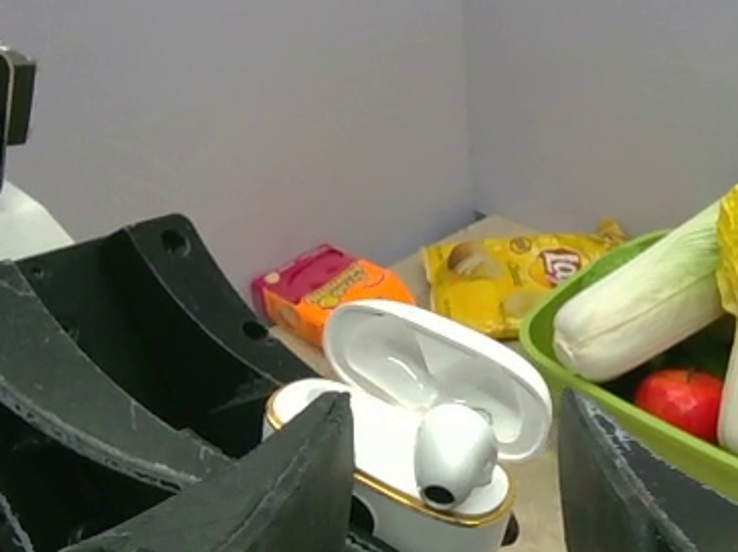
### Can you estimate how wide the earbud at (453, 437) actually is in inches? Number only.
0.6

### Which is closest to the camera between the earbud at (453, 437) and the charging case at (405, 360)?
earbud

